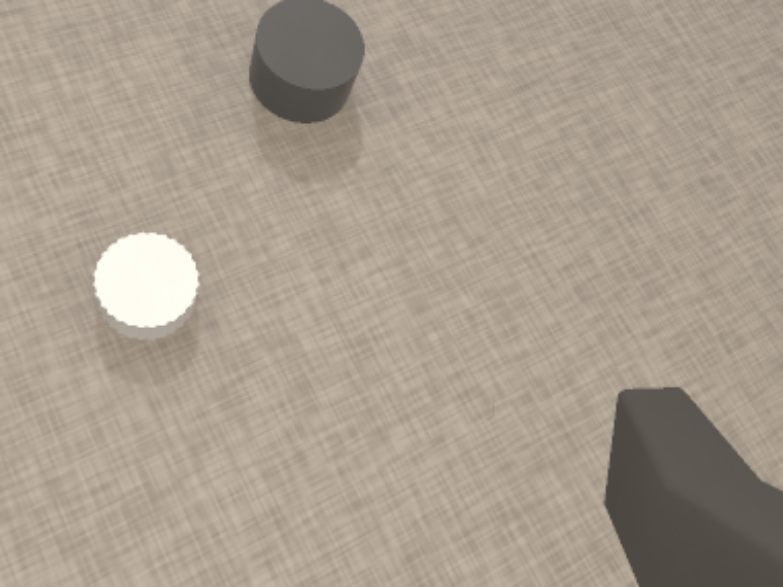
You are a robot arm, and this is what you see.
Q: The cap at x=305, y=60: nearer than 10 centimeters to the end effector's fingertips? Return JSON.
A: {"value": false}
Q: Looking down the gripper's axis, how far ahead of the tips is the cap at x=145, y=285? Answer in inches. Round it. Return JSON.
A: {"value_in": 7}
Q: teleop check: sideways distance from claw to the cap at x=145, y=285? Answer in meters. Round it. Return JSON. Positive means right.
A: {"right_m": -0.06}
